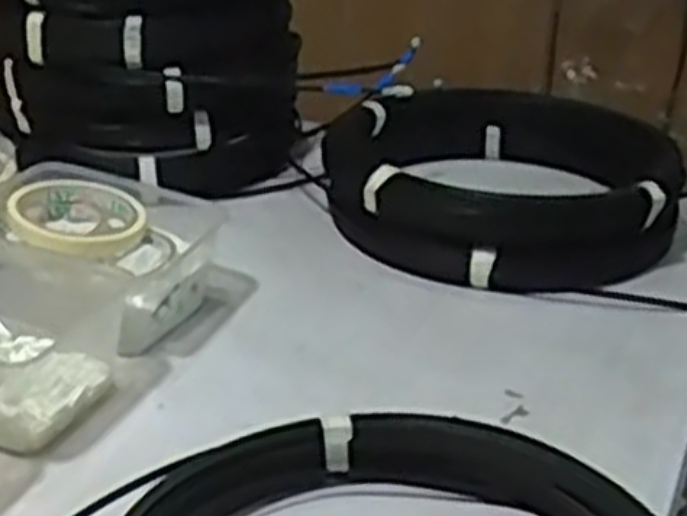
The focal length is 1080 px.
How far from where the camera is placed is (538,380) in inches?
26.99

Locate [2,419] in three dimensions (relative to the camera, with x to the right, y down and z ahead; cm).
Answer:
(-19.4, 9.2, 61.2)

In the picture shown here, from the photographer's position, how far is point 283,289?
2.606ft

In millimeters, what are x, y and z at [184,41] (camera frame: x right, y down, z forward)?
(-152, -208, 1033)

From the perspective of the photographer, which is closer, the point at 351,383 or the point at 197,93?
the point at 351,383

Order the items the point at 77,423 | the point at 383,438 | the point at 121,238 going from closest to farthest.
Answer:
the point at 383,438
the point at 77,423
the point at 121,238

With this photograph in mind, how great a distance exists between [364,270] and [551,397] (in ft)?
0.648

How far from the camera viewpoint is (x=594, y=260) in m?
0.785

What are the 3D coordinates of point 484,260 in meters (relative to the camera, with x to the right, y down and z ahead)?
(0.100, 0.001, 0.775)

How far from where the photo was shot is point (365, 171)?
2.612 feet

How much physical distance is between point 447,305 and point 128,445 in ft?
0.850

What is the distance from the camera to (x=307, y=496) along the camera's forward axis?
1.920 ft

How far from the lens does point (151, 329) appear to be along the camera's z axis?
2.334 feet

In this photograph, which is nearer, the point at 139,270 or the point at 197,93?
the point at 139,270

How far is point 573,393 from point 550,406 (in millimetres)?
22

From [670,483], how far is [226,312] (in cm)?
31.6

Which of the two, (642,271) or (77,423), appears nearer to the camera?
(77,423)

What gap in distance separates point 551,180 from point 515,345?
0.333 meters

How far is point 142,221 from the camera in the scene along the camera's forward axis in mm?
743

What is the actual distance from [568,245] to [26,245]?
376 millimetres

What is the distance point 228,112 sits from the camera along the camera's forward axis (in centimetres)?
89.4

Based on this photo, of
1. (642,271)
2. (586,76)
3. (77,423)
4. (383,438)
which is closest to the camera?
(383,438)

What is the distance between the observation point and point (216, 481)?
1.868 ft
